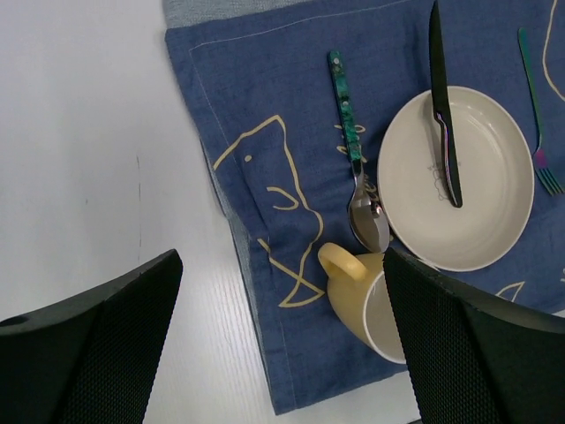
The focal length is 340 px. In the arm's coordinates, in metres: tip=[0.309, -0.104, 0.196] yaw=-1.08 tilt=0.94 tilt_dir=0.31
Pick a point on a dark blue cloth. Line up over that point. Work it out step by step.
Dark blue cloth: at (252, 72)
Spot straight below the gripper: (236, 240)
Offset right in the picture ≈ 0.013 m
Offset up in the picture ≈ 0.162 m
Picture right, in the arm's axes = (cos(yaw), sin(yaw)) = (cos(-1.08), sin(-1.08)) = (0.471, -0.882)
Picture up, in the arm's axes = (-sin(yaw), cos(yaw)) = (0.882, 0.471)
Move = offset right × picture right + offset up × picture up = 0.013 × (0.471, -0.882) + 0.162 × (0.882, 0.471) = (0.149, 0.065) m
New position = tip + move = (0.309, -0.104) + (0.149, 0.065) = (0.458, -0.039) m
Distance to move = √(0.149² + 0.065²) = 0.163 m
Already lined up (within 0.02 m)? 0.163 ≥ 0.02, so no
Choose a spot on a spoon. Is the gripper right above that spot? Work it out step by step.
Spoon: at (367, 218)
Spot straight below the gripper: (236, 240)
Offset right in the picture ≈ 0.128 m
Offset up in the picture ≈ 0.020 m
Picture right, in the arm's axes = (cos(yaw), sin(yaw)) = (cos(-1.08), sin(-1.08)) = (0.471, -0.882)
Picture up, in the arm's axes = (-sin(yaw), cos(yaw)) = (0.882, 0.471)
Move = offset right × picture right + offset up × picture up = 0.128 × (0.471, -0.882) + 0.020 × (0.882, 0.471) = (0.078, -0.103) m
New position = tip + move = (0.309, -0.104) + (0.078, -0.103) = (0.387, -0.207) m
Distance to move = √(0.078² + (-0.103)²) = 0.129 m
Lined up (within 0.02 m)? 0.129 ≥ 0.02, so no
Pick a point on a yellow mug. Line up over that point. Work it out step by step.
Yellow mug: at (357, 293)
Spot straight below the gripper: (236, 240)
Offset right in the picture ≈ 0.086 m
Offset up in the picture ≈ -0.040 m
Picture right, in the arm's axes = (cos(yaw), sin(yaw)) = (cos(-1.08), sin(-1.08)) = (0.471, -0.882)
Picture up, in the arm's axes = (-sin(yaw), cos(yaw)) = (0.882, 0.471)
Move = offset right × picture right + offset up × picture up = 0.086 × (0.471, -0.882) + (-0.040) × (0.882, 0.471) = (0.005, -0.095) m
New position = tip + move = (0.309, -0.104) + (0.005, -0.095) = (0.314, -0.199) m
Distance to move = √(0.005² + (-0.095)²) = 0.095 m
Already lined up (within 0.02 m)? 0.095 ≥ 0.02, so no
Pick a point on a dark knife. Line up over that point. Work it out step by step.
Dark knife: at (442, 112)
Spot straight below the gripper: (236, 240)
Offset right in the picture ≈ 0.213 m
Offset up in the picture ≈ 0.132 m
Picture right, in the arm's axes = (cos(yaw), sin(yaw)) = (cos(-1.08), sin(-1.08)) = (0.471, -0.882)
Picture up, in the arm's axes = (-sin(yaw), cos(yaw)) = (0.882, 0.471)
Move = offset right × picture right + offset up × picture up = 0.213 × (0.471, -0.882) + 0.132 × (0.882, 0.471) = (0.217, -0.126) m
New position = tip + move = (0.309, -0.104) + (0.217, -0.126) = (0.526, -0.230) m
Distance to move = √(0.217² + (-0.126)²) = 0.251 m
Already lined up (within 0.02 m)? 0.251 ≥ 0.02, so no
